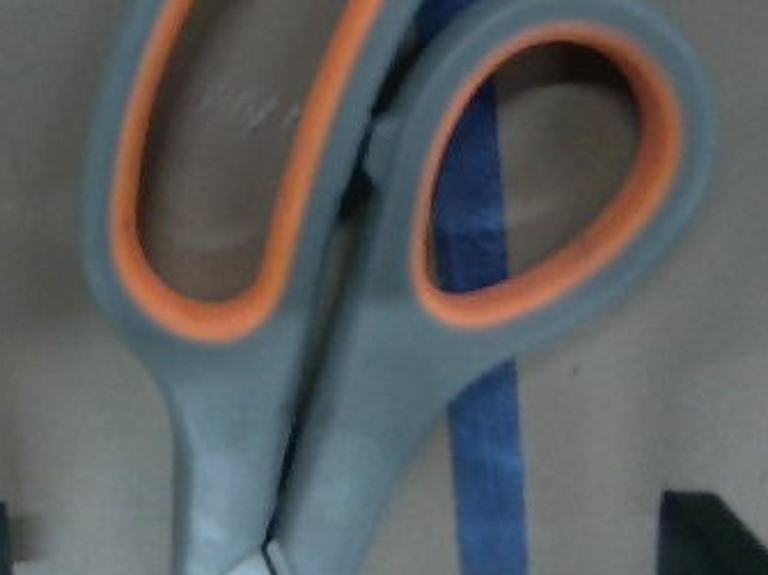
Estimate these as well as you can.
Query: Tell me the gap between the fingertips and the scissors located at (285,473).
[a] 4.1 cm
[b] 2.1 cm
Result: b
